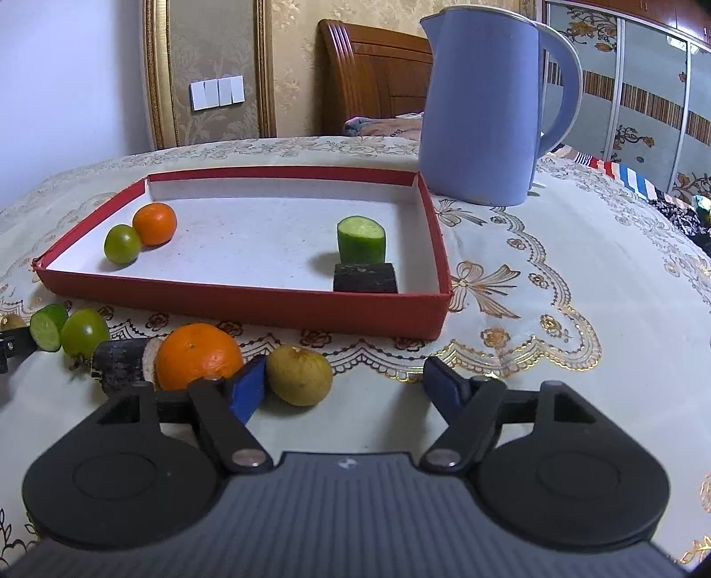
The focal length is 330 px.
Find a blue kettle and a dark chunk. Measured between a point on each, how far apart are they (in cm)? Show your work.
Blue kettle: at (482, 143), depth: about 31.6 cm
Dark chunk: at (373, 278), depth: about 17.3 cm
Gap across the image: about 19.9 cm
Depth gap = 31.6 - 17.3 = 14.3 cm
Total distance = sqrt(gap across the image^2 + depth gap^2) = sqrt(19.9^2 + 14.3^2) = 24.5 cm
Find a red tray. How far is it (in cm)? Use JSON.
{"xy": [253, 249], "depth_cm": 25.6}
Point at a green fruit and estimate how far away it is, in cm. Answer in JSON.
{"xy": [122, 245], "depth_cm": 22.6}
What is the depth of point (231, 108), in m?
0.901
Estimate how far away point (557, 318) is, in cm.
19.2
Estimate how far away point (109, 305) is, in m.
0.200
